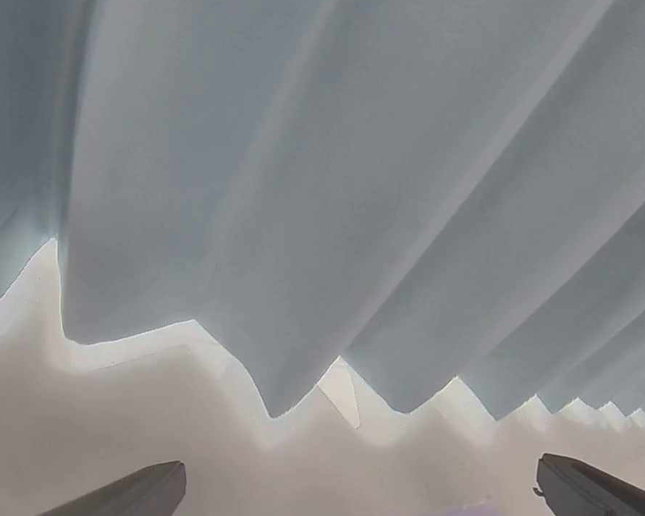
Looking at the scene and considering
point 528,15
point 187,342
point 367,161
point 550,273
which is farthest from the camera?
point 187,342

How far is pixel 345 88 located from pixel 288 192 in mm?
83

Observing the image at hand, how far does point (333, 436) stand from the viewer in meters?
0.442

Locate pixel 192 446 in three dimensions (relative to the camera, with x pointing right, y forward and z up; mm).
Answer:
(-136, 351, -191)

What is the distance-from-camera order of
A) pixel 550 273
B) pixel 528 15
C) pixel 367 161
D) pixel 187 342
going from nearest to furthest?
pixel 528 15, pixel 367 161, pixel 550 273, pixel 187 342

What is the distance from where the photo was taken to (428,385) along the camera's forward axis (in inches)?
15.93

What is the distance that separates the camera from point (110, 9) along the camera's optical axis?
15.7 centimetres

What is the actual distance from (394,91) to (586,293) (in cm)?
37.9

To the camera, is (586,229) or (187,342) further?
(187,342)

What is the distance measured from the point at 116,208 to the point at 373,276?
0.196 m

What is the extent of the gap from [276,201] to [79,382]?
27.9 centimetres

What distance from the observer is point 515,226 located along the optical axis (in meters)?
0.311

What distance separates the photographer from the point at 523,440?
0.600 meters

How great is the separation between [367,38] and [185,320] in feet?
1.103

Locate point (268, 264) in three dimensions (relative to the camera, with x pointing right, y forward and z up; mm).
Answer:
(-43, 301, -5)

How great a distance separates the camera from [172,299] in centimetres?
38.3

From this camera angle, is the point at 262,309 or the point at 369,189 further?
the point at 262,309

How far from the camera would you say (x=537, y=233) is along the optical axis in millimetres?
301

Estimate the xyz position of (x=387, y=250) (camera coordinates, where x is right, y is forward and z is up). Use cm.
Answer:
(4.4, 25.1, 0.5)

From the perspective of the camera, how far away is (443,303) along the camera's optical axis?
1.204 ft

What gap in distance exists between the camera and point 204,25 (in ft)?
0.647

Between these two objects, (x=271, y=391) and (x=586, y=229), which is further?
(x=271, y=391)

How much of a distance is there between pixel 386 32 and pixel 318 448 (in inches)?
16.80
